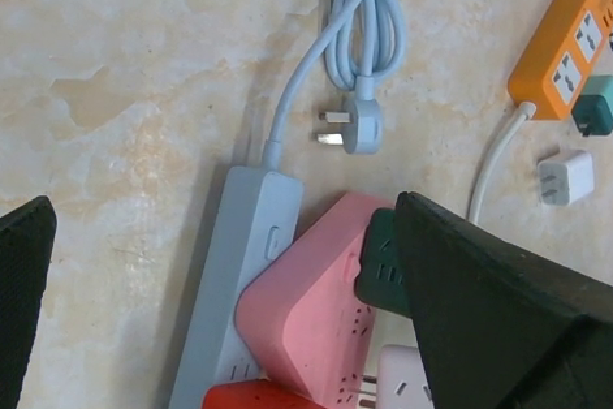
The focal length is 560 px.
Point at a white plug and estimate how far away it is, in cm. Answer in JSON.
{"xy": [565, 172], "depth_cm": 48.3}
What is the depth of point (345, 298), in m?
0.315
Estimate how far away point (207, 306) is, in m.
0.299
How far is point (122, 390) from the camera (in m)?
0.301
